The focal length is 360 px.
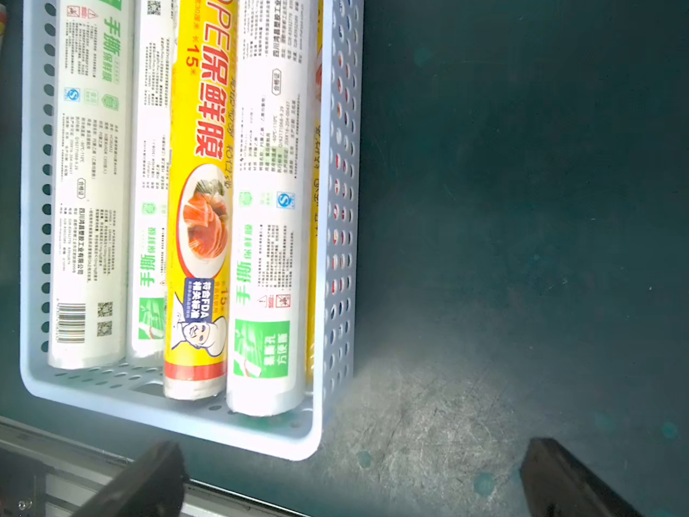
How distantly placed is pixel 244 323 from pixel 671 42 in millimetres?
295

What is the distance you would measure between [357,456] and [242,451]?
0.347 ft

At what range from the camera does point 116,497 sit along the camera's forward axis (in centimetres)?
7.6

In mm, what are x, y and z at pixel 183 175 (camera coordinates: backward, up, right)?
(-222, 48, -99)

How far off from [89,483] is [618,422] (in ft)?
1.55

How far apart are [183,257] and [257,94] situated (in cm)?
10.2

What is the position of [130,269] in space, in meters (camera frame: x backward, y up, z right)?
(-0.283, -0.008, -0.168)

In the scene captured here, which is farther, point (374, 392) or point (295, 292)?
point (374, 392)

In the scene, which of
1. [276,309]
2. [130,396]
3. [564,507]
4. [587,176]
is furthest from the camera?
[130,396]

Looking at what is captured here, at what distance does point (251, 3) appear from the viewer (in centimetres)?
20.5

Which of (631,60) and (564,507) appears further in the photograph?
(631,60)

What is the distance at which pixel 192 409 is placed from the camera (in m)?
0.24

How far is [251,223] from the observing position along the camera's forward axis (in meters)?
0.21

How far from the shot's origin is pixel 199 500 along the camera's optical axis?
0.32 m

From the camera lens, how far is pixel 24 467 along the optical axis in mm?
382

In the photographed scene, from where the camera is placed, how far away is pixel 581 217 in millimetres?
232

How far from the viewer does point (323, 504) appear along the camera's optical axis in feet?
0.94

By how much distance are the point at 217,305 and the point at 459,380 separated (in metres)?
0.17

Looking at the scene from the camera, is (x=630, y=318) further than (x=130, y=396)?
No

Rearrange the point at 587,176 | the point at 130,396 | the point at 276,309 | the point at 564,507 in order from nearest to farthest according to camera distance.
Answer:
the point at 564,507 < the point at 276,309 < the point at 587,176 < the point at 130,396

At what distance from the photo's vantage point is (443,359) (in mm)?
259

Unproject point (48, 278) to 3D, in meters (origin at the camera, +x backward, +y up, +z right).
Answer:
(-0.287, -0.015, -0.236)

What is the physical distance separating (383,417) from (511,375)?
3.74 inches
